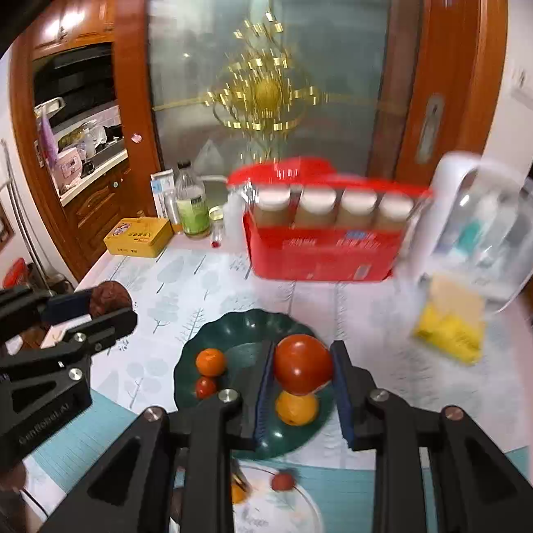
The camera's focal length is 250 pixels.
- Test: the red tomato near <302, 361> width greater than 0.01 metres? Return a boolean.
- true
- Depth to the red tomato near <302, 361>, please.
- 0.098 metres
